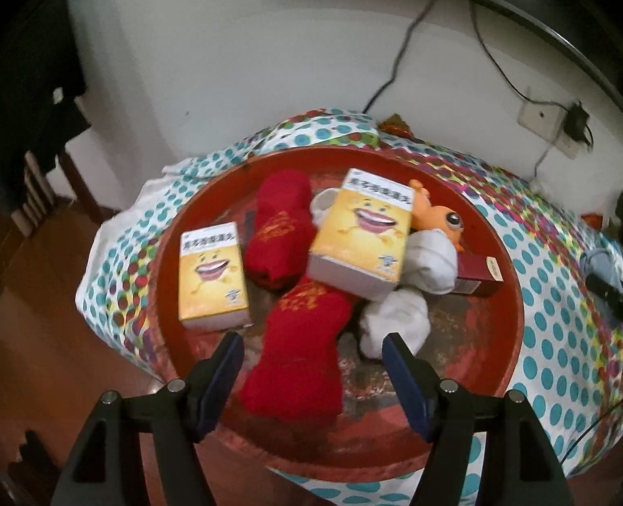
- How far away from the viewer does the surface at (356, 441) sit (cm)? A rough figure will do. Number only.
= 13
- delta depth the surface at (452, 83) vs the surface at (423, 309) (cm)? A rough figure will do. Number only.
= 15
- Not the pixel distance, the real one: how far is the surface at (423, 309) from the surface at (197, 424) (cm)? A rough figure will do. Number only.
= 15
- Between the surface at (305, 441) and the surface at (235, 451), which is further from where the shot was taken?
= surface at (305, 441)
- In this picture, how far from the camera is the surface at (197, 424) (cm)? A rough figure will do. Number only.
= 6
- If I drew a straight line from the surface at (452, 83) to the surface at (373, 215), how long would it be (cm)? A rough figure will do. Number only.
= 38
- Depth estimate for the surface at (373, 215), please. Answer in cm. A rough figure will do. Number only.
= 15
